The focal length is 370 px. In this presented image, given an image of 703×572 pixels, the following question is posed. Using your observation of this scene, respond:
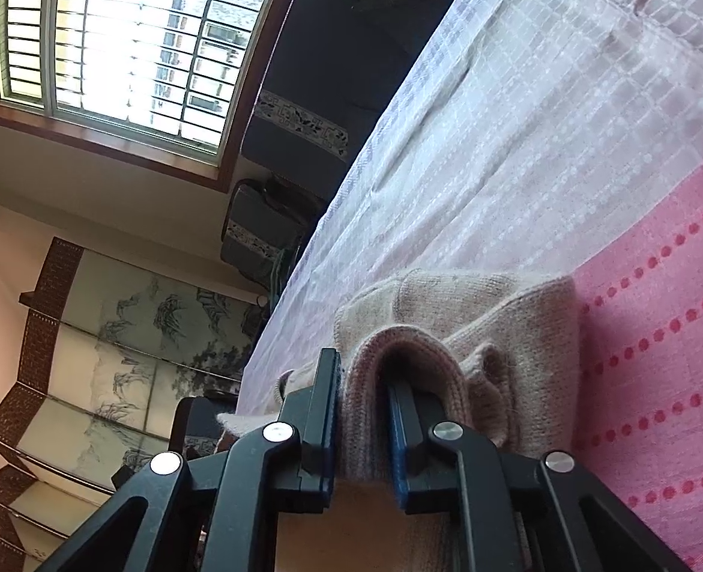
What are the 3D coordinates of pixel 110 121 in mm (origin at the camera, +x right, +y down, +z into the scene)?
(-1349, -889, 1588)

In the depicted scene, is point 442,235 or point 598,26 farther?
point 442,235

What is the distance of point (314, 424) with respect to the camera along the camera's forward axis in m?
0.084

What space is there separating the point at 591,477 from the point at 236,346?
7.484ft

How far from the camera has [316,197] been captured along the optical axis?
1.576 metres

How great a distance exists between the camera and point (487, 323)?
0.365ft

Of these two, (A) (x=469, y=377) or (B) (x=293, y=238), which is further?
(B) (x=293, y=238)

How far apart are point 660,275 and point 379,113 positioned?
116.4 cm

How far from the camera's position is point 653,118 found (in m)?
0.080

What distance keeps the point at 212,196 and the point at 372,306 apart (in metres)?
1.812

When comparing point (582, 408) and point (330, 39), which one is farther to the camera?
point (330, 39)

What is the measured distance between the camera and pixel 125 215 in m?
1.938

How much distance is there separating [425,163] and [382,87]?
3.067ft

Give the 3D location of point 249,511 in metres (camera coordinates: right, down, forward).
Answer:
(-0.018, 0.041, 0.056)

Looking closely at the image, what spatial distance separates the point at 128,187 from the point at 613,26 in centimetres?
219.7

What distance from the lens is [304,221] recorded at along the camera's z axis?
62.08 inches

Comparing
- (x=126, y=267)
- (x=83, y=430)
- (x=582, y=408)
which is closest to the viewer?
(x=582, y=408)

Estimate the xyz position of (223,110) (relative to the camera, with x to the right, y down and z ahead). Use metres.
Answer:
(-0.650, -0.875, 1.636)

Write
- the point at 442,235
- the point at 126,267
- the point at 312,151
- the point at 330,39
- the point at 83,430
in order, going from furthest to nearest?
the point at 126,267
the point at 83,430
the point at 312,151
the point at 330,39
the point at 442,235

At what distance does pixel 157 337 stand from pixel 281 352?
73.05 inches

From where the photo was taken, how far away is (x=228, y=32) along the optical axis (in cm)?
128.6

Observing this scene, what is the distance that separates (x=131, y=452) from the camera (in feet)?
5.577

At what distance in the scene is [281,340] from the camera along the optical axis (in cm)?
53.7
